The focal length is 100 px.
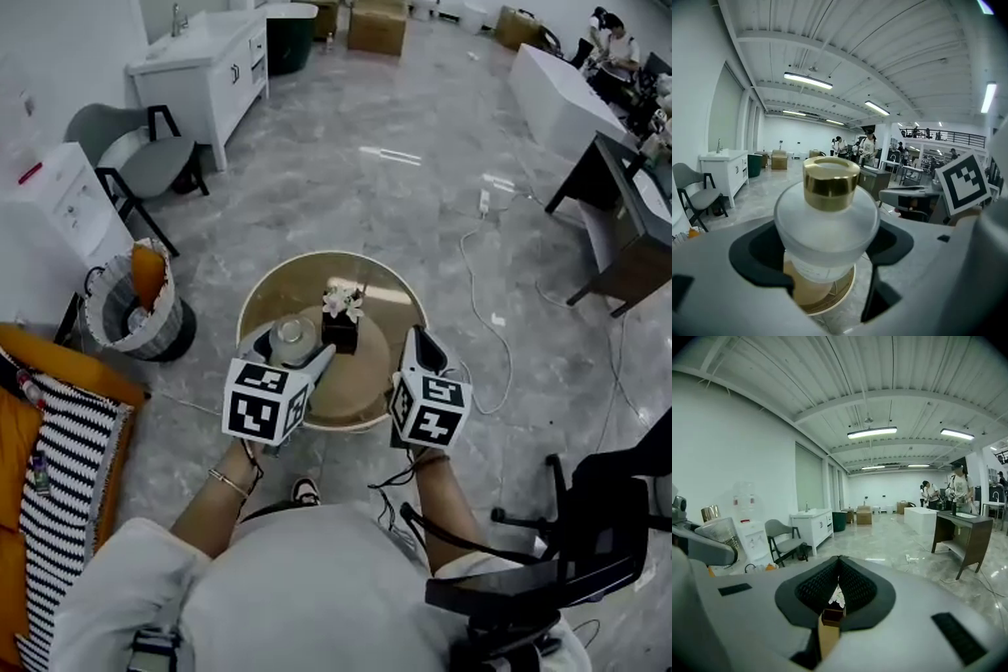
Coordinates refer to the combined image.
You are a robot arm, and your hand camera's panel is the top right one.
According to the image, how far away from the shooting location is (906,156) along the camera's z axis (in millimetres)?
5097

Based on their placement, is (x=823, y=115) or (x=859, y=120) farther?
(x=859, y=120)

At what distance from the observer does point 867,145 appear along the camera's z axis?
2.45 metres

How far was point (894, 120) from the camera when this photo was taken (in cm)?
416.5

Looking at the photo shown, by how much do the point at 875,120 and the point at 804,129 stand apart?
12.991 ft

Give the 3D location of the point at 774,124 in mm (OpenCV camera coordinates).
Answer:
(-3359, -2320, 4239)

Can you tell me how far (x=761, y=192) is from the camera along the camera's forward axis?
1601 millimetres

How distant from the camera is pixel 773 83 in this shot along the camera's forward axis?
2.01 m

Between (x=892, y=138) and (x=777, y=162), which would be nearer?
(x=777, y=162)

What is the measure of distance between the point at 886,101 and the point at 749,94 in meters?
4.61

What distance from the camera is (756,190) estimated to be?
158.8 centimetres

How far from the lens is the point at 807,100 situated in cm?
359.7

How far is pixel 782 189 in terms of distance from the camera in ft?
6.34

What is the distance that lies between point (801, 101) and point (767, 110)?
1.86 metres

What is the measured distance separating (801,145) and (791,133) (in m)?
0.87

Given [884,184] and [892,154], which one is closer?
[884,184]

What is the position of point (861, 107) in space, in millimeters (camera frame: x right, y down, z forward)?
(984, -2586, 3926)

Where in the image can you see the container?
(826, 216)
